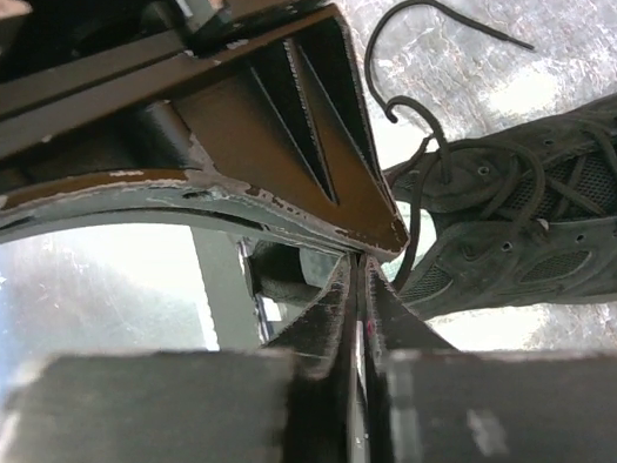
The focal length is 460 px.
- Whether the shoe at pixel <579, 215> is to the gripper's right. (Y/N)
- Y.
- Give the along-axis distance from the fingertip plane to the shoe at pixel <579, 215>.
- 35 mm.
